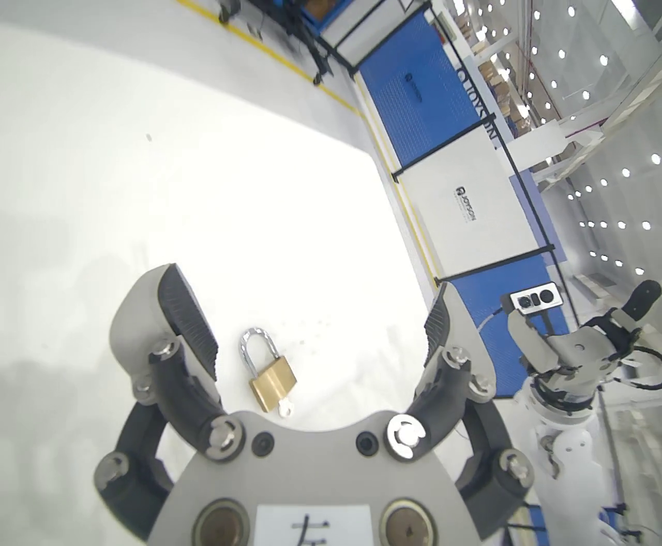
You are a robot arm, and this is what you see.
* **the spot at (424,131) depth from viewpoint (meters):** 2.46
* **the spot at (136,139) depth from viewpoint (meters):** 0.21
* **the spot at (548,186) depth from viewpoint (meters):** 5.43
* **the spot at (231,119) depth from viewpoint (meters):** 0.31
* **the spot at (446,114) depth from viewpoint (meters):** 2.32
